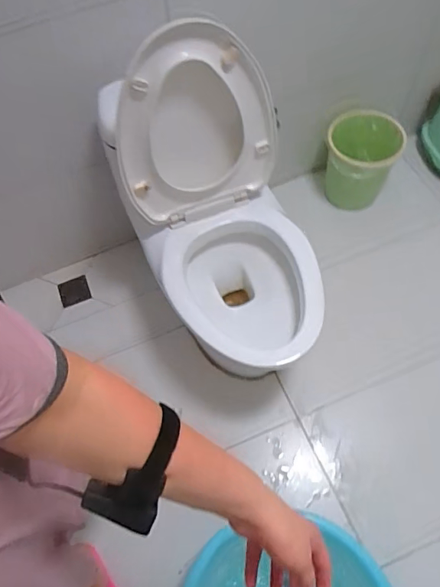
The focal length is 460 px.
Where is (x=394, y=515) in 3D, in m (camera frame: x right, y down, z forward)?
(0.434, 0.554, 1.156)

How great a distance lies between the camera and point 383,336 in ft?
4.567

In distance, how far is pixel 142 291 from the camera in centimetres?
146.5

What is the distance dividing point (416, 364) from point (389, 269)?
0.310 m

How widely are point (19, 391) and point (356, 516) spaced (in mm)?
1122

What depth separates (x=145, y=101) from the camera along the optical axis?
2.865 ft

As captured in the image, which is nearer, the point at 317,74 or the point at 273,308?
the point at 273,308

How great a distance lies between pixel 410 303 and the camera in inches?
55.77

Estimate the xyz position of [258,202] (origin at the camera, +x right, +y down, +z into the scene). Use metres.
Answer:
(0.098, -0.239, 1.194)

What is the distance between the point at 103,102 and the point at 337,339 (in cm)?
92.9

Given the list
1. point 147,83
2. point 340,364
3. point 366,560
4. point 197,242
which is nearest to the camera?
point 147,83

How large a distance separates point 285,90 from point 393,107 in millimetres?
355

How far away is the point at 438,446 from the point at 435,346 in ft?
0.926

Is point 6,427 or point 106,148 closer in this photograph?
point 6,427

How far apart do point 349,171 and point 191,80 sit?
2.279 ft

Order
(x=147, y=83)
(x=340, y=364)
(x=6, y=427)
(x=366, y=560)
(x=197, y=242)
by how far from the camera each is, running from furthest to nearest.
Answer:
(x=340, y=364) > (x=197, y=242) > (x=366, y=560) > (x=147, y=83) > (x=6, y=427)

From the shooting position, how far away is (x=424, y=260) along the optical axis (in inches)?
57.76

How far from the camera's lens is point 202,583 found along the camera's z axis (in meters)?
1.043

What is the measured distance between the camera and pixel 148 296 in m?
1.464

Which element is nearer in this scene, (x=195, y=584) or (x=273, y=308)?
(x=195, y=584)

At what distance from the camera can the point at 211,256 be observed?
48.95 inches

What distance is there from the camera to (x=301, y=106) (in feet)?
4.899

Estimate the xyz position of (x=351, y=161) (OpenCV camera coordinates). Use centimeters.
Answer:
(38.7, -39.2, 137.0)
